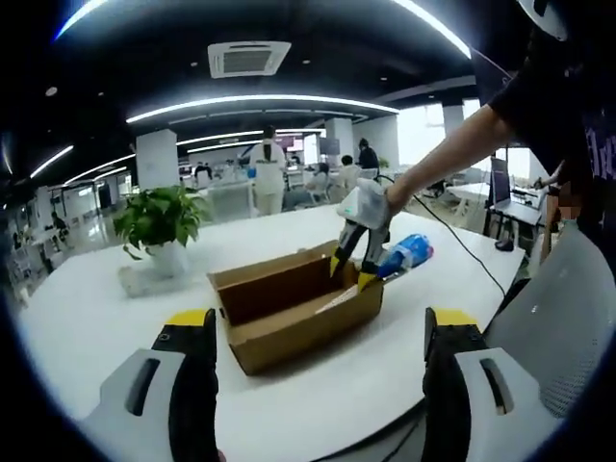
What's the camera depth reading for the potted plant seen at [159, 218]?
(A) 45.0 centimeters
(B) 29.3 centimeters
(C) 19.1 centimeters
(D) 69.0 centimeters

(A)

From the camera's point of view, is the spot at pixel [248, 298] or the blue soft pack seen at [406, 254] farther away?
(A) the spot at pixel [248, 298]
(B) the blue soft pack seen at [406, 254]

(B)

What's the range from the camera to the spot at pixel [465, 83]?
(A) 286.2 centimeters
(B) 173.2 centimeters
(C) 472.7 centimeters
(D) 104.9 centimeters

(A)

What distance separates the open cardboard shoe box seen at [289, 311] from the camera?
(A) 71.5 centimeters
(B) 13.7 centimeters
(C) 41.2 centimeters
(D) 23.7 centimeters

(C)

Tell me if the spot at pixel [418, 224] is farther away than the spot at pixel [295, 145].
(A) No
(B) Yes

(A)

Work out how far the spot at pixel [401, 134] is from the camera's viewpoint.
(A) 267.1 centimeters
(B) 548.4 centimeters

(B)

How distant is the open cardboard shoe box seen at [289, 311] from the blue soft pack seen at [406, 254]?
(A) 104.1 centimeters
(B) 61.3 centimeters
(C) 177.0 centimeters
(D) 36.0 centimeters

(D)

